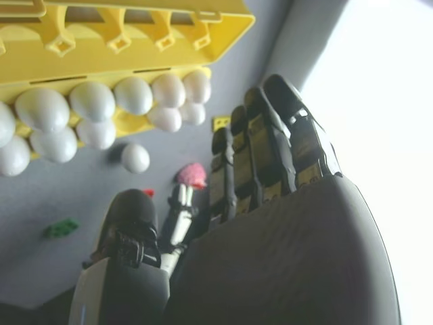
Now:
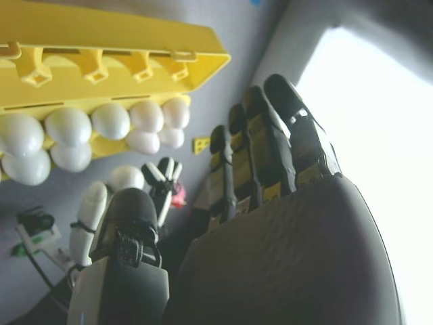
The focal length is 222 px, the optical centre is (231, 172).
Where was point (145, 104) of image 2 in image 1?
[167, 78]
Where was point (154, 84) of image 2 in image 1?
[175, 54]
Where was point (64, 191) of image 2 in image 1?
[90, 173]
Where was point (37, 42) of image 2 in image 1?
[60, 1]
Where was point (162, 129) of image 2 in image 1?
[184, 104]
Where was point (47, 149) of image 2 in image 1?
[73, 127]
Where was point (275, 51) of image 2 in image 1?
[297, 16]
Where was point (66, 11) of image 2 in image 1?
out of view
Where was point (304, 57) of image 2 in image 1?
[331, 19]
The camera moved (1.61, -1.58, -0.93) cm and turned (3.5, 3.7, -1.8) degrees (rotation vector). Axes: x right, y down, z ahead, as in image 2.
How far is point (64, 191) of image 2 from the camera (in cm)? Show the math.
Match in image 1: (90, 173)
Lens distortion: small
Without the rotation = (90, 173) rotated by (-3.5, -3.7, 1.8) degrees = (69, 182)
Disparity in y = 182 - 191 = -9 px, too small to triangulate
Depth by eye ≈ 36.4 cm
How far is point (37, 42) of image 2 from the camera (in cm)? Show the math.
Match in image 1: (60, 1)
Lens distortion: too large to triangulate
Depth by eye ≈ 14.0 cm
